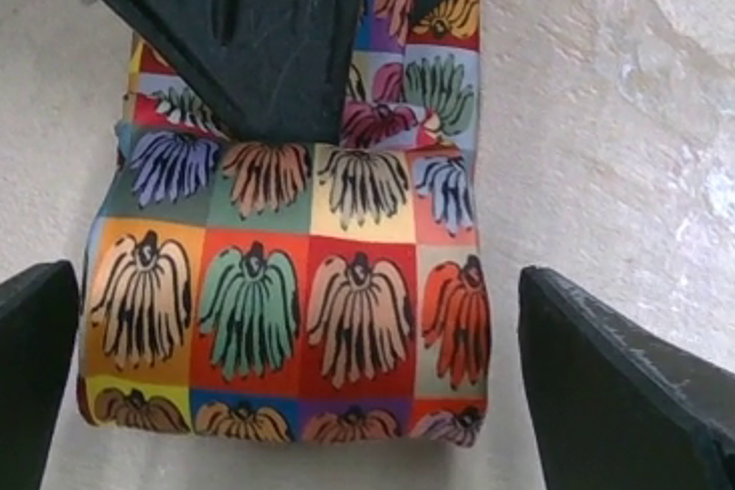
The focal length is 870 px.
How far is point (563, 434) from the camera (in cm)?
11.9
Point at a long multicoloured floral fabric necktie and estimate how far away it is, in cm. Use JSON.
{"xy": [286, 302], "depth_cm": 13.8}
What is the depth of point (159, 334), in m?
0.138
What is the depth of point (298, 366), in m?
0.138
